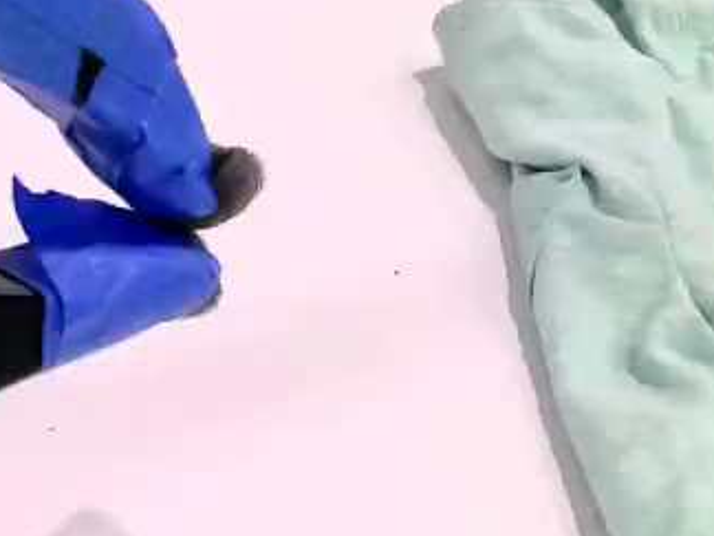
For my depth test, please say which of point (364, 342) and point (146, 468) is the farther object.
Point (364, 342).
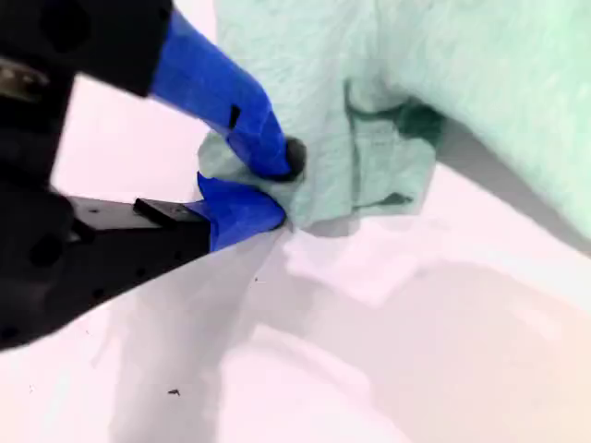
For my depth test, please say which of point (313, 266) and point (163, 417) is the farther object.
Point (163, 417).
